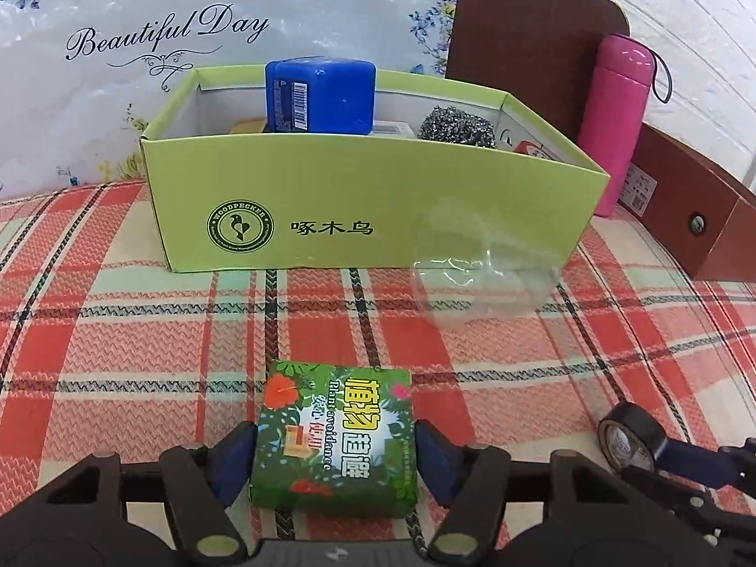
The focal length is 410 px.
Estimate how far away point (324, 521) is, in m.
0.144
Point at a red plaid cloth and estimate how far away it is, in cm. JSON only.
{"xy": [69, 354], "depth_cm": 18.0}
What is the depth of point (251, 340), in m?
0.201
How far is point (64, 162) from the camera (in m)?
0.293
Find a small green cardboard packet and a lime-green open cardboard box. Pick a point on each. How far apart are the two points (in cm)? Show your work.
Small green cardboard packet: at (336, 438), depth: about 13.3 cm
Lime-green open cardboard box: at (374, 217), depth: about 21.6 cm
Gap in the image plane: about 10.0 cm
Depth gap = 21.6 - 13.3 = 8.3 cm
Distance = sqrt(gap in the image plane^2 + depth gap^2) = sqrt(10.0^2 + 8.3^2) = 13.0 cm
